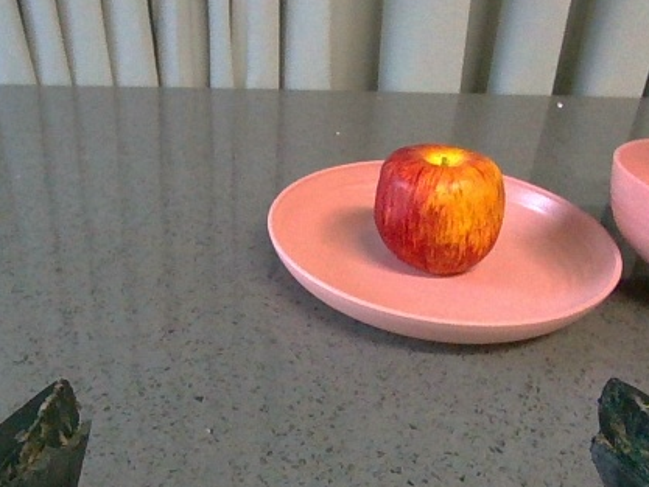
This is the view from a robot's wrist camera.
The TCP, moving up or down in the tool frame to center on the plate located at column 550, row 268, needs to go 11 centimeters down.
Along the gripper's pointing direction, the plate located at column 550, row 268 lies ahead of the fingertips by 22 centimeters.
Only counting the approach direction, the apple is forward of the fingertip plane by 21 centimeters.
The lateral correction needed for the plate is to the right.
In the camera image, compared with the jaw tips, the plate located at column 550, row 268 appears higher.
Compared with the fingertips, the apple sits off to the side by 8 centimeters to the right.
